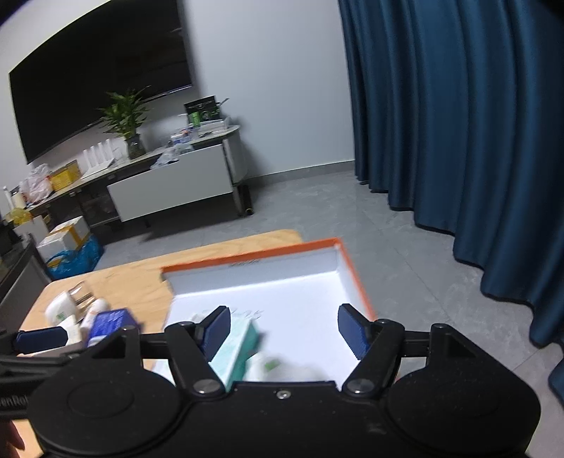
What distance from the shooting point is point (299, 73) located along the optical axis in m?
1.264

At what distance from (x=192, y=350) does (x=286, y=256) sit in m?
0.235

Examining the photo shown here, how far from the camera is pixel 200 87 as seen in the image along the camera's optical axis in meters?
1.249

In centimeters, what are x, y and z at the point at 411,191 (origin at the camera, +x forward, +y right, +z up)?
(108.9, 58.8, 27.3)

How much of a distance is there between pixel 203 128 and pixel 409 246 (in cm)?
113.5

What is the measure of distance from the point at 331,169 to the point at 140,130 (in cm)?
125.5

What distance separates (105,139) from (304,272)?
1.640 metres

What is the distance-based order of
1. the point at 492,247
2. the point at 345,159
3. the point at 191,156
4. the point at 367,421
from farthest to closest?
the point at 345,159
the point at 191,156
the point at 492,247
the point at 367,421

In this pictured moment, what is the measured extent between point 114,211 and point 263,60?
122.0 cm

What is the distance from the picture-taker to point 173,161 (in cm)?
104.1

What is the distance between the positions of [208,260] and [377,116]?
118.5 centimetres

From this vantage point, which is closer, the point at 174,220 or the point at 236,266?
the point at 236,266

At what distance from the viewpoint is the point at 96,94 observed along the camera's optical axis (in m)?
1.045

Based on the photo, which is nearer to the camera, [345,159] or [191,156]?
[191,156]

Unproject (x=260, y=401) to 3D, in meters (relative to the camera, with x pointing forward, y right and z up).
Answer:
(0.052, -0.005, -0.034)

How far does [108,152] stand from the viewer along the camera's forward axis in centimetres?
127.4

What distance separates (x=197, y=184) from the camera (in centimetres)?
111.4

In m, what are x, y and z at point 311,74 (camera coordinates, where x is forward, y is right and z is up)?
(1.272, 0.160, 1.023)

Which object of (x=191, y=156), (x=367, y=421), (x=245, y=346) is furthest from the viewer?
(x=191, y=156)

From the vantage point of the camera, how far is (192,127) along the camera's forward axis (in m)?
1.281

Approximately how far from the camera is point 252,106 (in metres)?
1.365

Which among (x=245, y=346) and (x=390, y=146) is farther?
(x=390, y=146)

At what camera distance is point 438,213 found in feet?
3.050
